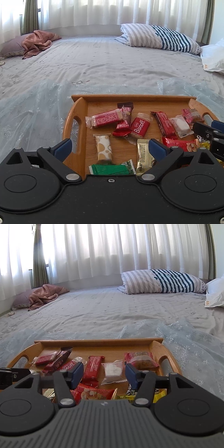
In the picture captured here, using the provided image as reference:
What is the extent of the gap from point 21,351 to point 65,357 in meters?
0.130

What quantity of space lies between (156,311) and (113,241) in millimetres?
1206

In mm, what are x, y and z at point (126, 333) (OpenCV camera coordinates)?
(43, -8, 391)

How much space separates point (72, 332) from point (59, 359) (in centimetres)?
18.7

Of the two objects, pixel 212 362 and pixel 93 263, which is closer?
pixel 212 362

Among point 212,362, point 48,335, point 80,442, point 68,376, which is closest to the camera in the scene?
point 80,442

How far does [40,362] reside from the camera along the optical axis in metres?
0.271

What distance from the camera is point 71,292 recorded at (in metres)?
1.406

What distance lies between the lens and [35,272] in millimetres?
1262

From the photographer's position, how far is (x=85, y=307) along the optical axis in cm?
74.4

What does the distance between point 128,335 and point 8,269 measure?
4.539ft

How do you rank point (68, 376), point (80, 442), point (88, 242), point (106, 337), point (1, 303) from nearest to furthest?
1. point (80, 442)
2. point (68, 376)
3. point (106, 337)
4. point (1, 303)
5. point (88, 242)

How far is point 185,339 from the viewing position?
0.320 meters

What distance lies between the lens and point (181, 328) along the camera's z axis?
0.361 m

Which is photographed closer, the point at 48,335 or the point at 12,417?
the point at 12,417

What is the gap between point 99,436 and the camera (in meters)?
0.037

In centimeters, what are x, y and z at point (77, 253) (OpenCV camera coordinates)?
(-41.8, -103.4, 132.4)

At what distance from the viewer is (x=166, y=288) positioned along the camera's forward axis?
40.23 inches

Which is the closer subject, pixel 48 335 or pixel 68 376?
pixel 68 376

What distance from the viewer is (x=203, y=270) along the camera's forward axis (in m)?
1.223

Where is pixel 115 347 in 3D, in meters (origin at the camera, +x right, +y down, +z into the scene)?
(0.010, 0.029, 0.335)

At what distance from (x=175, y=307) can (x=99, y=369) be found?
24.02 inches

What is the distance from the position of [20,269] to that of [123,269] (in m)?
1.225
